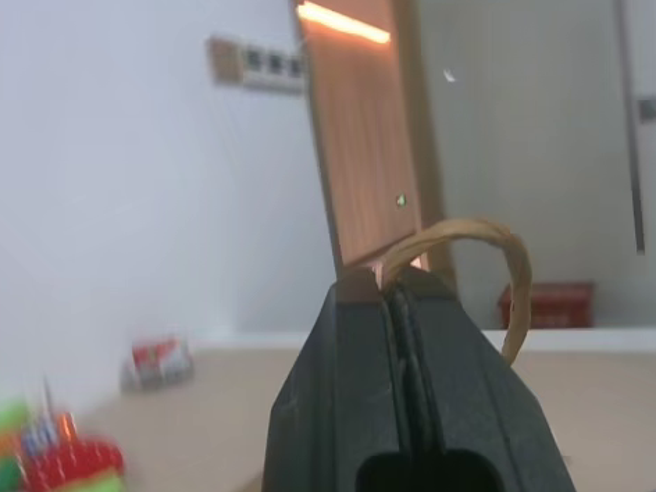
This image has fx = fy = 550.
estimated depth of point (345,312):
7.3 centimeters
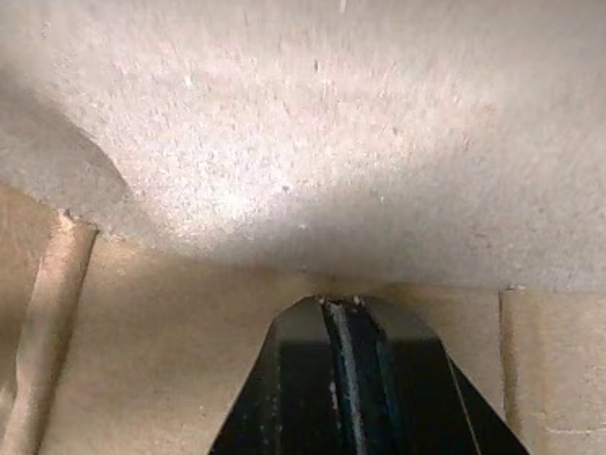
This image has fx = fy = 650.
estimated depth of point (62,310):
9.5 centimeters
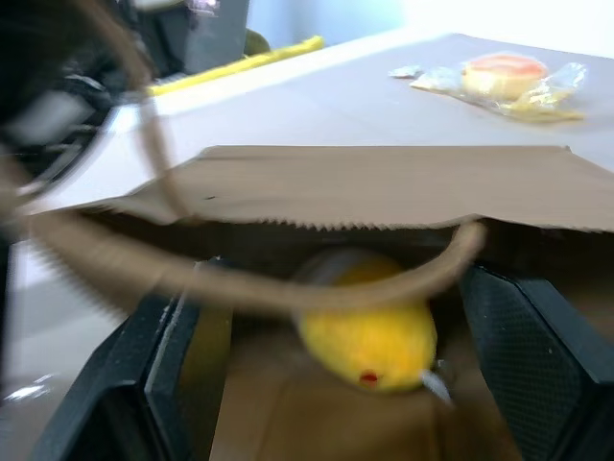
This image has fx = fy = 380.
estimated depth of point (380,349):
14.9 centimeters
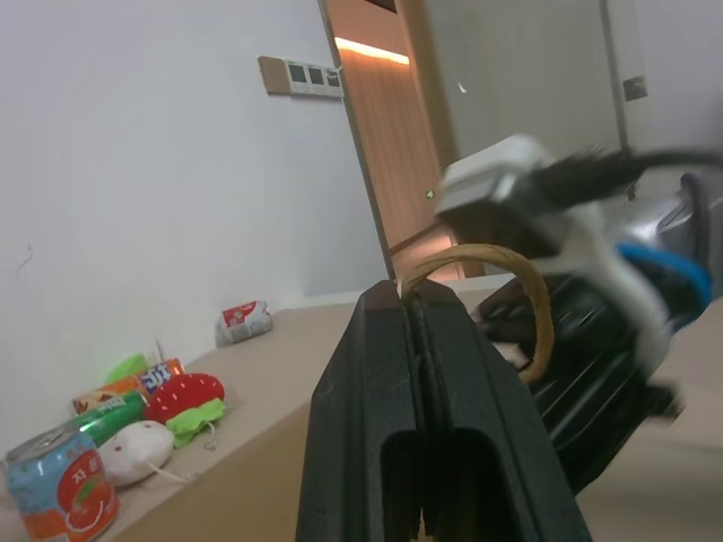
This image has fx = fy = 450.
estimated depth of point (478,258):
9.6 centimeters
